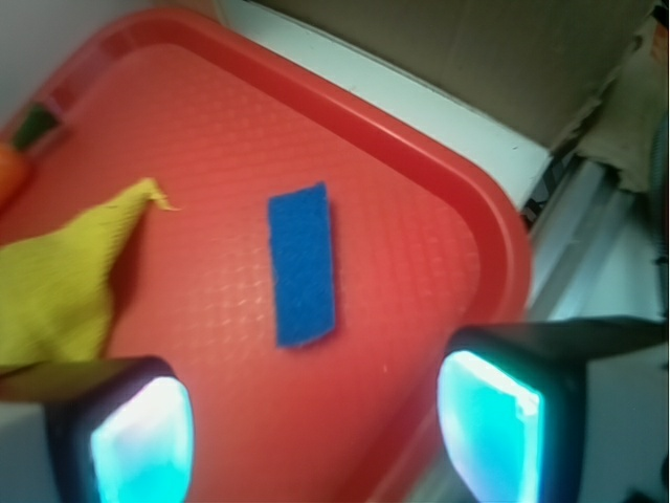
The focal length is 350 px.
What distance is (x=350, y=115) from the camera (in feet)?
0.580

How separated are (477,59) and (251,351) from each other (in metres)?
0.184

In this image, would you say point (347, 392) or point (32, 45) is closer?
point (347, 392)

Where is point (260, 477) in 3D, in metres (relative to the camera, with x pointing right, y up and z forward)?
(-0.026, -0.098, 0.149)

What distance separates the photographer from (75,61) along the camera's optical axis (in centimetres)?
21.4

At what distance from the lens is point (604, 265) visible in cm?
15.5

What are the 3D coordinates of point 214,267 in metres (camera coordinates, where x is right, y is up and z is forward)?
(-0.053, -0.006, 0.176)

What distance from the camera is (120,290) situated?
6.96 inches

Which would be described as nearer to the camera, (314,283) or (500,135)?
(314,283)

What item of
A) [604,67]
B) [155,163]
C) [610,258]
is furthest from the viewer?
[155,163]

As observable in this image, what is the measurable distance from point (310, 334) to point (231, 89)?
15.5cm

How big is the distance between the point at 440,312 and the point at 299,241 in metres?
0.073

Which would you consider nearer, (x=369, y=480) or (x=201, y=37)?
(x=369, y=480)

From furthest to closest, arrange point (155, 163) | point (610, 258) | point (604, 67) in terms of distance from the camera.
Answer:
1. point (155, 163)
2. point (610, 258)
3. point (604, 67)

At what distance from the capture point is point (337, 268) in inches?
6.70

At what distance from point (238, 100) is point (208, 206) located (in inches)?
2.73

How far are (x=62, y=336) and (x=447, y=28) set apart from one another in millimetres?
238

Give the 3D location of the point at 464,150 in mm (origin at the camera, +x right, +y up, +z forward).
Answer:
(80, 58, 186)

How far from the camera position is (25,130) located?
19.4cm

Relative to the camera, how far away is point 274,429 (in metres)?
0.154

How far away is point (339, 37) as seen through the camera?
21.0cm

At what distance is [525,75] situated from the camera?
16.1 cm

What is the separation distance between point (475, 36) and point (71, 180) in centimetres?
23.7
